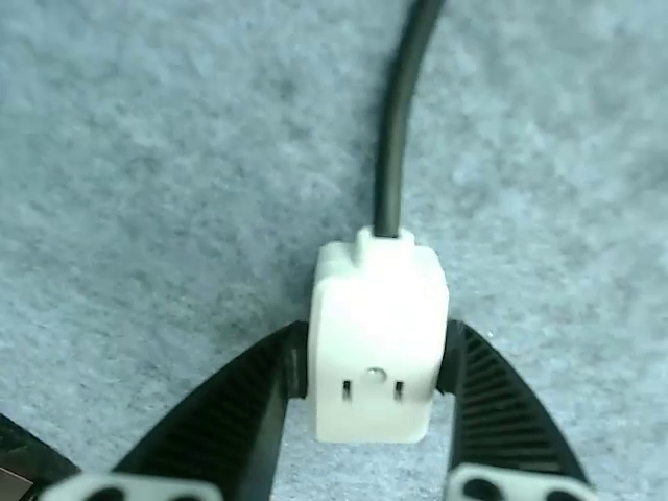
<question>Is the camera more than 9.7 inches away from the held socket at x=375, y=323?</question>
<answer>No</answer>
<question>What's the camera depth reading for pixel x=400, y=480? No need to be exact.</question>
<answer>About 7 inches</answer>
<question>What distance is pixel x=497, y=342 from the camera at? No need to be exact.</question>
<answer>About 5 inches</answer>
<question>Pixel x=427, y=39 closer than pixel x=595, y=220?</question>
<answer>Yes</answer>
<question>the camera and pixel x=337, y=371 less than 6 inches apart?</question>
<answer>Yes</answer>
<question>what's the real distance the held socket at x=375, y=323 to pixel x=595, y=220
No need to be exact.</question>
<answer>About 2 inches</answer>
